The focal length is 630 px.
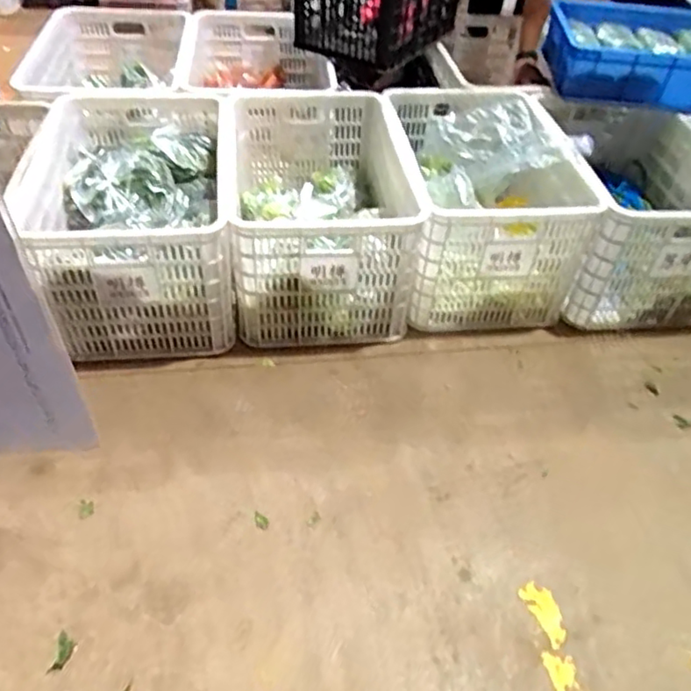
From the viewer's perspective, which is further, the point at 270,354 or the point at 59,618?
the point at 270,354

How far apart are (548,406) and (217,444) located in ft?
2.29

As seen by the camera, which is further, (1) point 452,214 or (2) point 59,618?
(1) point 452,214

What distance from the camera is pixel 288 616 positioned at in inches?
40.18

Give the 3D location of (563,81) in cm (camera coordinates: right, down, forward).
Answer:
(63.3, -76.8, 183.3)

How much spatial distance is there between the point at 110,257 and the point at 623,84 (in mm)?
1468

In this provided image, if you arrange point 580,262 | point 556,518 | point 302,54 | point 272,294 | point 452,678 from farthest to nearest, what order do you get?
1. point 302,54
2. point 580,262
3. point 272,294
4. point 556,518
5. point 452,678

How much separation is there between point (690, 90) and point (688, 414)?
0.94 metres

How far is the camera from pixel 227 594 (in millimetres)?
1032

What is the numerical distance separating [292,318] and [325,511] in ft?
1.41

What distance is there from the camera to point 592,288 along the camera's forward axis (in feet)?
4.80

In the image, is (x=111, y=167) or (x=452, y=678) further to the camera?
(x=111, y=167)

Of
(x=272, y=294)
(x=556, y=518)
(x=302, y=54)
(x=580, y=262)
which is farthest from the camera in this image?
(x=302, y=54)

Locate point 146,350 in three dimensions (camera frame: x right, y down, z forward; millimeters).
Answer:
(-423, 10, 1345)

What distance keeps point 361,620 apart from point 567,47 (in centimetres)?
163.5

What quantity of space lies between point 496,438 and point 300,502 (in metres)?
0.42

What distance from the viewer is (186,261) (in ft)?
4.00

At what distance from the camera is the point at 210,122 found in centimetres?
154.7

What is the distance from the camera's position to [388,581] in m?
1.07

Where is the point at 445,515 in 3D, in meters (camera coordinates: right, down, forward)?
(0.186, 0.314, 1.169)

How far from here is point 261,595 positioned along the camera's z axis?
40.82 inches

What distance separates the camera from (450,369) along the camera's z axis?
137.7cm

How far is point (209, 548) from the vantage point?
107.9cm
